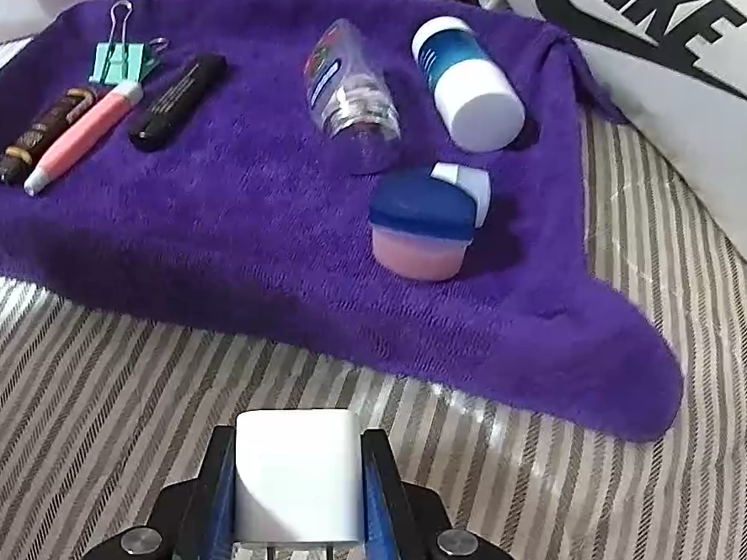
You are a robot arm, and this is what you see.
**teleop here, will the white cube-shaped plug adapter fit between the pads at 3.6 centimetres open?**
Yes.

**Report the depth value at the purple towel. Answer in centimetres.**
21.0

